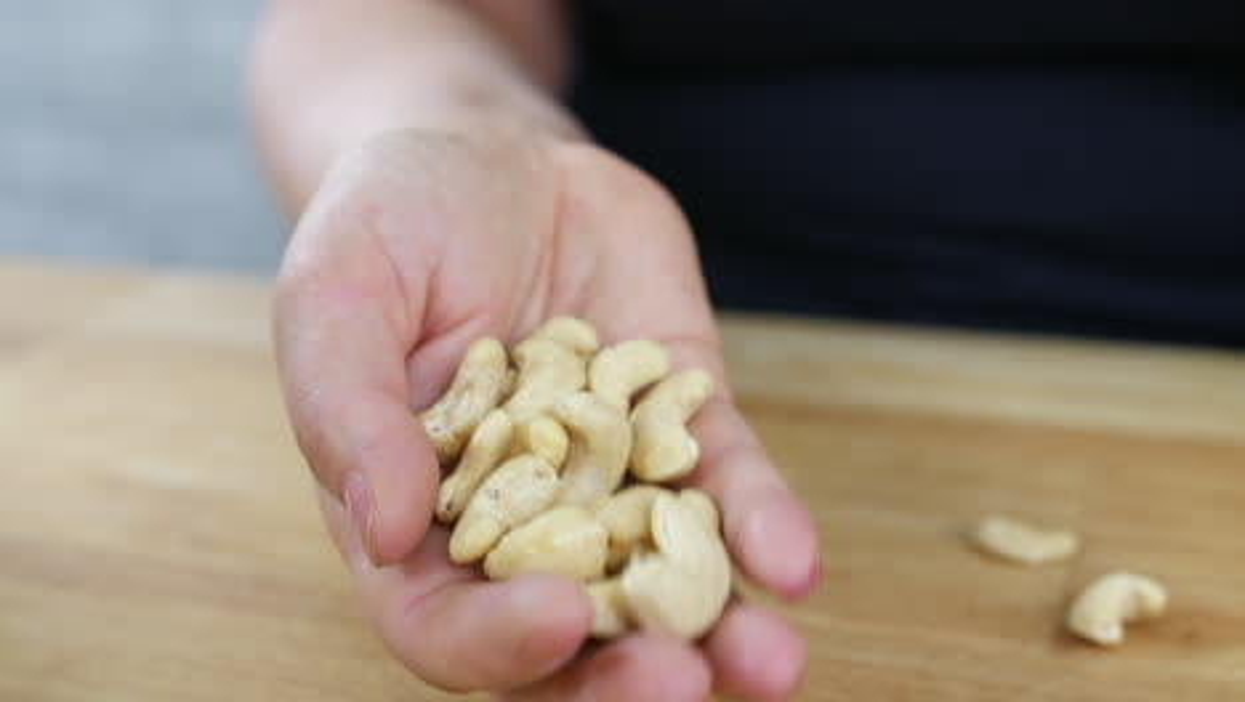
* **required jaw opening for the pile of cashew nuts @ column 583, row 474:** 6 centimeters
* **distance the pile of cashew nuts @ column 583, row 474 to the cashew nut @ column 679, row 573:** 5 centimeters
